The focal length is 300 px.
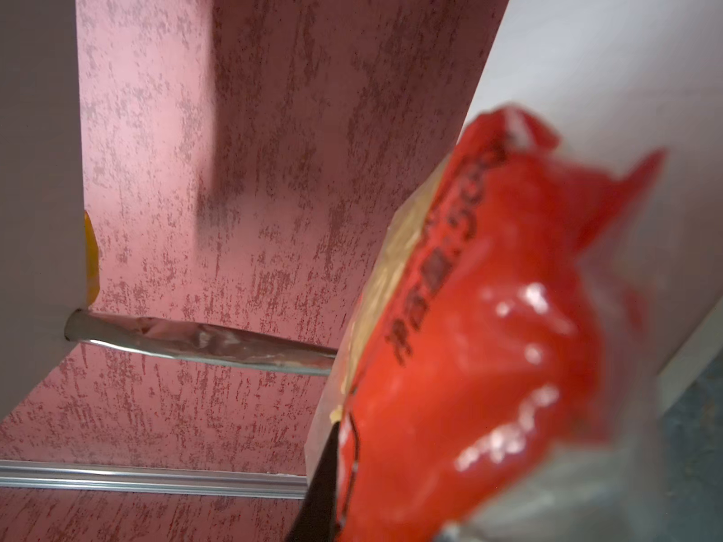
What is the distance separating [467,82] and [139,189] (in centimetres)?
42.3

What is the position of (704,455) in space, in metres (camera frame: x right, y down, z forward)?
(0.143, 0.072, 0.128)

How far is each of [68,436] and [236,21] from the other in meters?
0.78

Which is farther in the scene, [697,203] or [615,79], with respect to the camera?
[615,79]

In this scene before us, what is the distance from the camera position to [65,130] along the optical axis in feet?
0.66

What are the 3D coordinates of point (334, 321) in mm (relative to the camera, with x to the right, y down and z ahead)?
(-47, 81, 531)

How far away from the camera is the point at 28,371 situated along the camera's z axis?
21.0 centimetres

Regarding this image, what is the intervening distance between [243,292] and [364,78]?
1.083ft

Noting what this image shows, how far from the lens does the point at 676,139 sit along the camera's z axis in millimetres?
101

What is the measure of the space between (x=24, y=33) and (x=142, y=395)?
1.923ft

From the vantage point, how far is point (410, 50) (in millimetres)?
338

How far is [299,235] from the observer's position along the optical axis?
43.9cm

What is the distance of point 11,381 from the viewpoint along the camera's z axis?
0.20 meters

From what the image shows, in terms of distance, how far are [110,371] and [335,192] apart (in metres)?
0.50

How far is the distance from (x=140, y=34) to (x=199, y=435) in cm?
66.9

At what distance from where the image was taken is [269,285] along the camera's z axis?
0.48 meters

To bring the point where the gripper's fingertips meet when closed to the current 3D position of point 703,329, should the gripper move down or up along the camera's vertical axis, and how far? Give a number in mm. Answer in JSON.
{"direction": "up", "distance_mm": 32}

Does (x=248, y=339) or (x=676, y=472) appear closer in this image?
(x=676, y=472)

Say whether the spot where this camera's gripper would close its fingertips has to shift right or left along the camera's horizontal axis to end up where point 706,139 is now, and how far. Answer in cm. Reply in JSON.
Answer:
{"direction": "right", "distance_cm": 10.8}

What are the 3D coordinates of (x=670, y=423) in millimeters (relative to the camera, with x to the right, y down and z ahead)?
(142, 65, 141)

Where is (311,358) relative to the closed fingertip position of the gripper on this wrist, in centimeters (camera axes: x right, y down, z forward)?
(-4.7, 3.0, 19.8)

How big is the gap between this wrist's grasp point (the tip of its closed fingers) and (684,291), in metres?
0.11

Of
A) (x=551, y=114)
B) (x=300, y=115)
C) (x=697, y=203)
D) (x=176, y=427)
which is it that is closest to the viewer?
(x=697, y=203)

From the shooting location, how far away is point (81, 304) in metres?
0.26

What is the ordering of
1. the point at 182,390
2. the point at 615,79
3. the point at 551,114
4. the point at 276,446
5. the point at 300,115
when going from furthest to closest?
the point at 276,446 > the point at 182,390 > the point at 300,115 > the point at 551,114 > the point at 615,79

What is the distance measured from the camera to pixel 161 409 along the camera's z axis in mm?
604

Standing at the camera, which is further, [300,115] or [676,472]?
[300,115]
